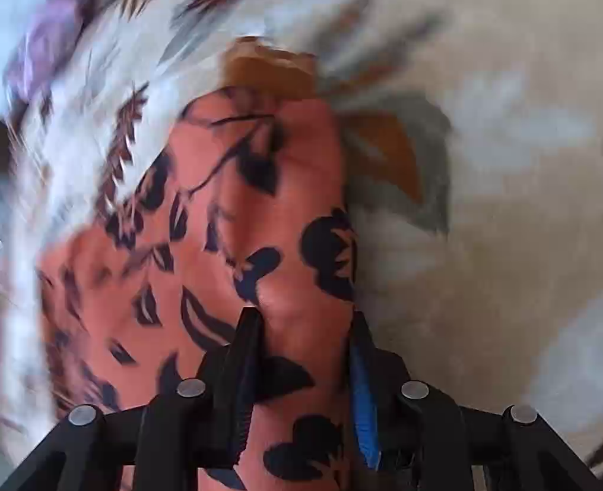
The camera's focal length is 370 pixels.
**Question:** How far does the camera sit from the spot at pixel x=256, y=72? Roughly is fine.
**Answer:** I'd estimate 12 cm.

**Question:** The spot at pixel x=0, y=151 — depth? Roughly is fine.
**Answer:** The depth is 82 cm.

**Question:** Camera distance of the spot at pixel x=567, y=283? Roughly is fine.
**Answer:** 7 cm from the camera.

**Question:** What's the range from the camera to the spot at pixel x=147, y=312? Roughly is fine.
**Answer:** I'd estimate 14 cm.

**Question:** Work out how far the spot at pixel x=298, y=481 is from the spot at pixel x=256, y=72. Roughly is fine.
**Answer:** Straight line: 13 cm.

